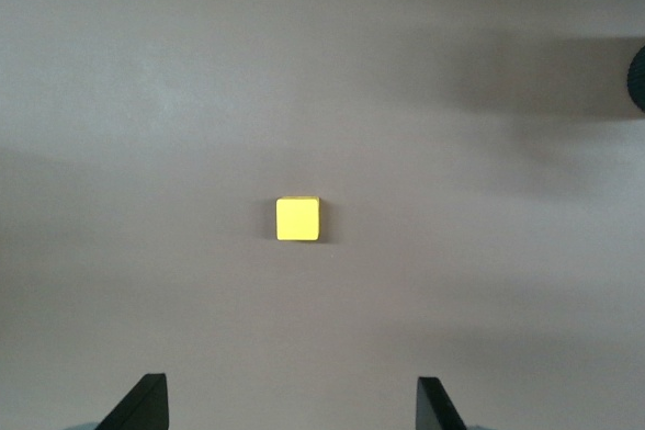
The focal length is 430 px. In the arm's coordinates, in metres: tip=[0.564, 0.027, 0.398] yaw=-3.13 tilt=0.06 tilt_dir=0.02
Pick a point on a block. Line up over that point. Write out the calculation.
Block: pixel (297, 212)
Spot straight below the gripper: (332, 243)
Error right in the picture ≈ -0.038 m
Error up in the picture ≈ 0.044 m
Picture right, in the arm's axes = (cos(yaw), sin(yaw)) = (cos(-3.13), sin(-3.13)) = (-1.000, -0.012)
Picture up, in the arm's axes = (-sin(yaw), cos(yaw)) = (0.012, -1.000)
Move = error right × picture right + error up × picture up = -0.038 × (-1.000, -0.012) + 0.044 × (0.012, -1.000) = (0.039, -0.044) m
Goal = tip + move = (0.564, 0.027) + (0.039, -0.044) = (0.603, -0.017) m
Distance to move = √(0.039² + (-0.044)²) = 0.059 m
Already lined up (within 0.02 m)? 0.059 ≥ 0.02, so no
